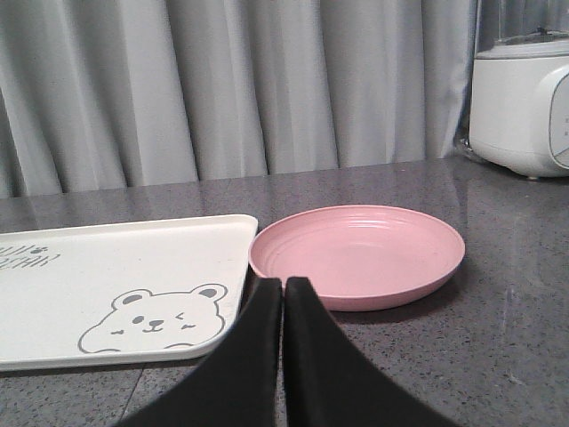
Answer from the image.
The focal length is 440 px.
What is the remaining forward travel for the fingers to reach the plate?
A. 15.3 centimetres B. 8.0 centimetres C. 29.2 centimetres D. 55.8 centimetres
C

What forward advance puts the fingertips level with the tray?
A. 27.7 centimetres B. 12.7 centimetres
A

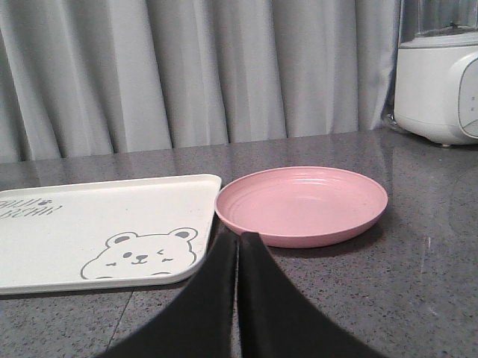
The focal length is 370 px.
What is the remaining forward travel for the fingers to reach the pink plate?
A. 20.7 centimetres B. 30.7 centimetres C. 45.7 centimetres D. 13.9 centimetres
B

